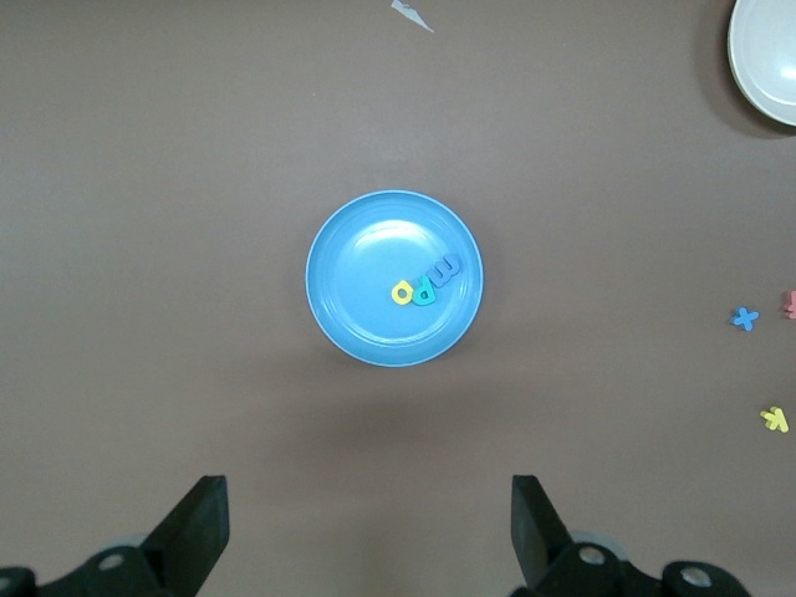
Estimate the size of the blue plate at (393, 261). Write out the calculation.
Real span ≈ 19.7 cm
Opposite edges: (332, 340), (456, 216)
Span in the image = √((456 - 332)² + (340 - 216)²) = 175 px
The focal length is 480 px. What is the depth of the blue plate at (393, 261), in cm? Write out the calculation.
Depth = focal length × real span / span in the image = 480 × 19.7 / 175 = 54.0 cm
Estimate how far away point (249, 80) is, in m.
0.531
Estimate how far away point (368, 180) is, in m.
0.547
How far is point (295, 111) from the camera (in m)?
0.536
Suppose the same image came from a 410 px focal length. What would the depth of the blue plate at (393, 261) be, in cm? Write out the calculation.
Depth = focal length × real span / span in the image = 410 × 19.7 / 175 = 46.2 cm
